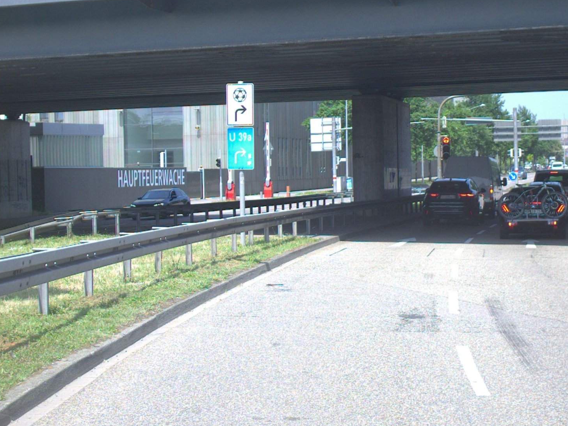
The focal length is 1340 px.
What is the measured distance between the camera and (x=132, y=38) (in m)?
35.5

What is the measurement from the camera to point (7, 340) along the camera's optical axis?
1182 centimetres

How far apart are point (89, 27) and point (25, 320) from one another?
75.0 feet

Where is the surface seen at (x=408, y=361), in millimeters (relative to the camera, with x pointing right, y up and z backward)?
(1150, -1354, -12328)

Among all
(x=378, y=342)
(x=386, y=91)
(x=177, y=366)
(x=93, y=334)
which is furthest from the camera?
(x=386, y=91)

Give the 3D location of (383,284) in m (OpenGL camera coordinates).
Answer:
(1.54, -1.10, -20.67)

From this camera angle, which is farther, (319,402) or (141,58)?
(141,58)

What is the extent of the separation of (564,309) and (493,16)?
15.9 meters

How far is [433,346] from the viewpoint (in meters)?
13.3

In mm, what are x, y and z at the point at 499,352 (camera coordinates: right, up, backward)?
(2080, -1339, -12922)

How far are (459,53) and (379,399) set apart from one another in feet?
91.0

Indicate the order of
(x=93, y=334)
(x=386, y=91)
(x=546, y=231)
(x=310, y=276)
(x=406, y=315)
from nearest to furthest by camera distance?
(x=93, y=334) → (x=406, y=315) → (x=310, y=276) → (x=546, y=231) → (x=386, y=91)

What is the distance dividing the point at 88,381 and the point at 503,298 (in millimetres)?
9151

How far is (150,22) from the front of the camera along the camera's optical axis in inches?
1390

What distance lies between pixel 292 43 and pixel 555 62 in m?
10.4

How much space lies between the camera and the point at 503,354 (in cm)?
1294

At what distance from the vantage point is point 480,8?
31935 mm

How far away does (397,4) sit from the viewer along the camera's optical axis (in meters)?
32.7

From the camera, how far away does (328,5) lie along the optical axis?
33365 millimetres

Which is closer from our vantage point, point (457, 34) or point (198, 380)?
point (198, 380)

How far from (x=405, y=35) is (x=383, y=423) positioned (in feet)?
80.2

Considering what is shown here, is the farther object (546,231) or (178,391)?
(546,231)

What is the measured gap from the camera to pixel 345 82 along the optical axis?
159 feet
